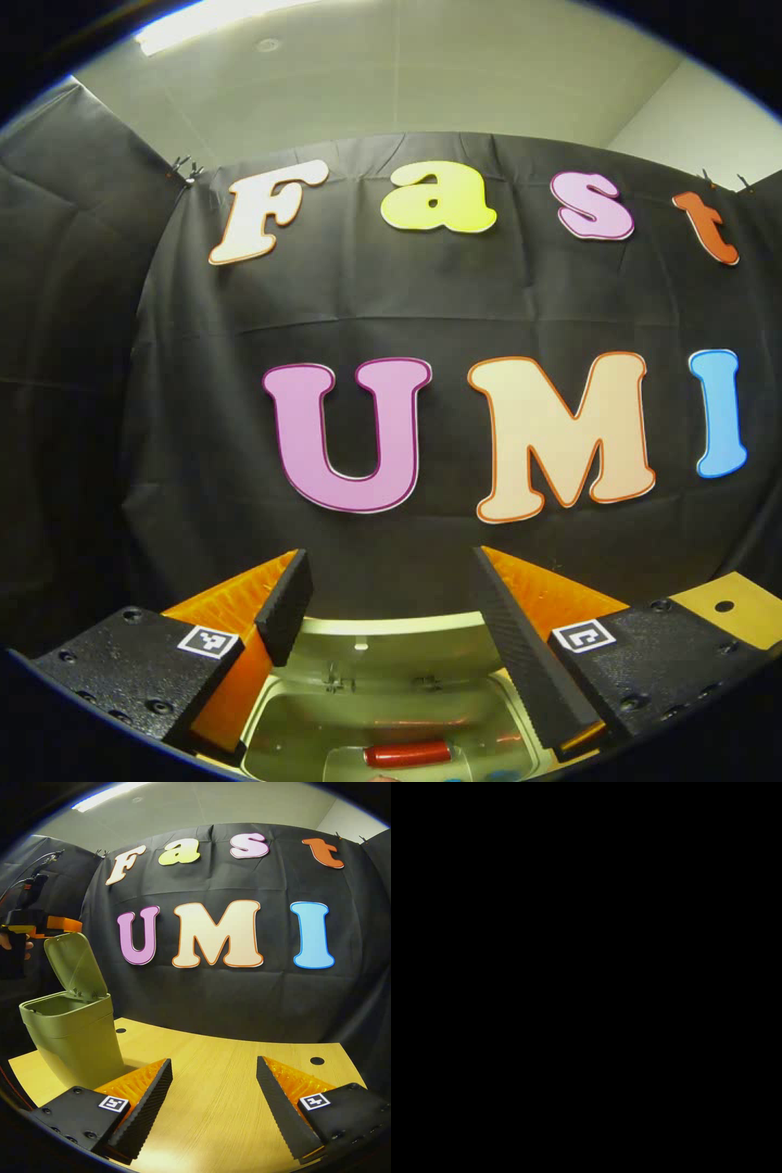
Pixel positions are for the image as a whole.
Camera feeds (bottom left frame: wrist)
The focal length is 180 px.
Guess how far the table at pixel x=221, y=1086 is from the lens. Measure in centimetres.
About 41.3 centimetres.
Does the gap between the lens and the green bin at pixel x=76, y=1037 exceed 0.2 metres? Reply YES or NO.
YES.
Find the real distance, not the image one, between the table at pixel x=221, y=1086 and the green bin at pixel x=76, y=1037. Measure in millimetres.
About 411 millimetres.
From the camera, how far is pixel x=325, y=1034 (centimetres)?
About 56.1 centimetres.
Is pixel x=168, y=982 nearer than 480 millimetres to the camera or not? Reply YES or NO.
NO.
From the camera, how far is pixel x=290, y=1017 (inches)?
About 24.3 inches.
